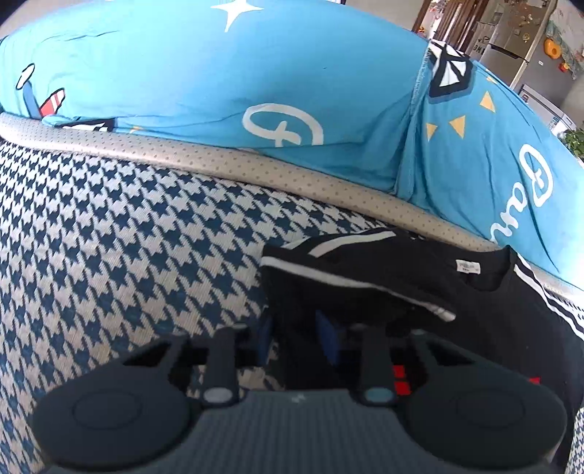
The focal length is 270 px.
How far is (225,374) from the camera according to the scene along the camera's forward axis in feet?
0.218

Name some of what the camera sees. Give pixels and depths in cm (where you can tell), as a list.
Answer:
- houndstooth cover (110, 237): 17.4 cm
- blue printed quilt (256, 73): 20.3 cm
- fridge (518, 44)

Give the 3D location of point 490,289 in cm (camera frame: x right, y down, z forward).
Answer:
(19.4, 3.8, 22.3)

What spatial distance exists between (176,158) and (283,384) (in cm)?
21.3

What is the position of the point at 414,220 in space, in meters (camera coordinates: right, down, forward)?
(0.112, -0.030, 0.245)

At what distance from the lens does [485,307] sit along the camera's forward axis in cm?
20.7

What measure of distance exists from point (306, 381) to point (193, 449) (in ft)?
0.366

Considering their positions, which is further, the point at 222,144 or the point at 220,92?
the point at 222,144

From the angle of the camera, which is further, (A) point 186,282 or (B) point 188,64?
(B) point 188,64

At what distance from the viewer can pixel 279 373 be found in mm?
147

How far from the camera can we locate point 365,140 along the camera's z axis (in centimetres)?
22.8

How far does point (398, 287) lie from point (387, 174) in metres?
0.132

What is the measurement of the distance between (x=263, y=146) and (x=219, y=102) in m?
0.061

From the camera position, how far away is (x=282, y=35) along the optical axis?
18.2 cm

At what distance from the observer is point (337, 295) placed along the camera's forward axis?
15.8 centimetres

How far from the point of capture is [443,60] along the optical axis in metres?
0.179

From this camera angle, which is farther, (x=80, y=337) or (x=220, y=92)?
(x=220, y=92)

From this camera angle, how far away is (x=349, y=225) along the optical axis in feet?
0.768
